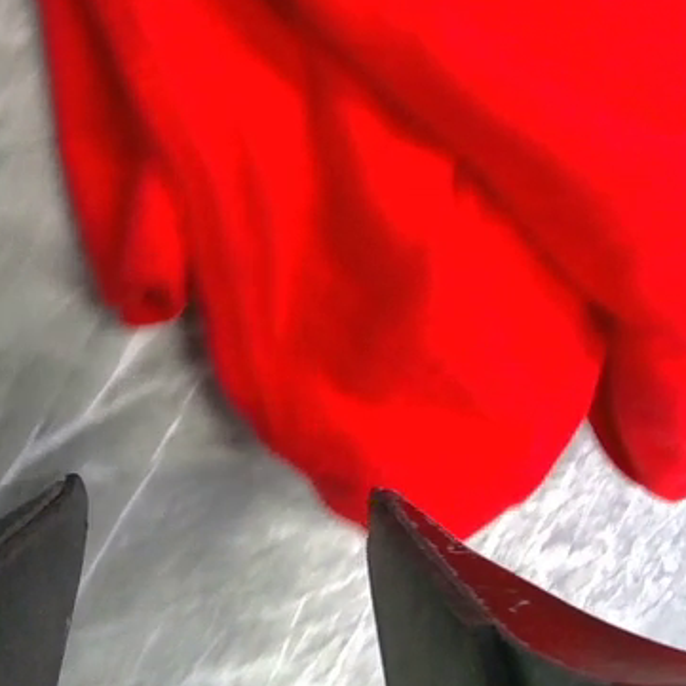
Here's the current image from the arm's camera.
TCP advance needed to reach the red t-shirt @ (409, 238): 2.4cm
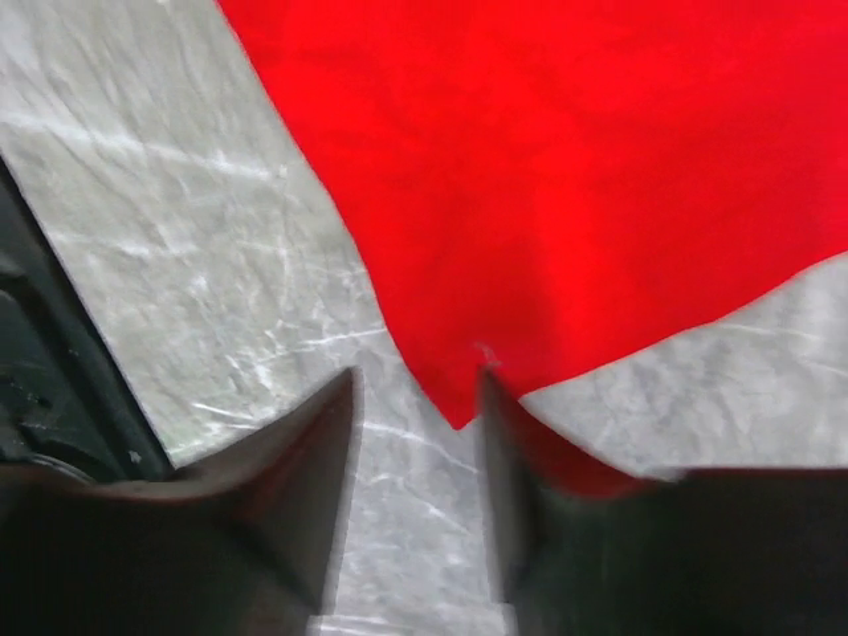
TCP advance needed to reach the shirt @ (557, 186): 4.5cm
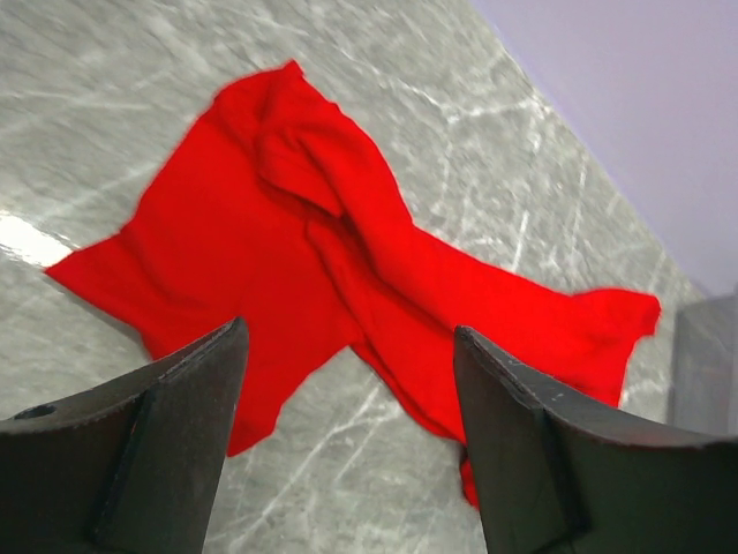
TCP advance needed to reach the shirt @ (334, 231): 16.9cm
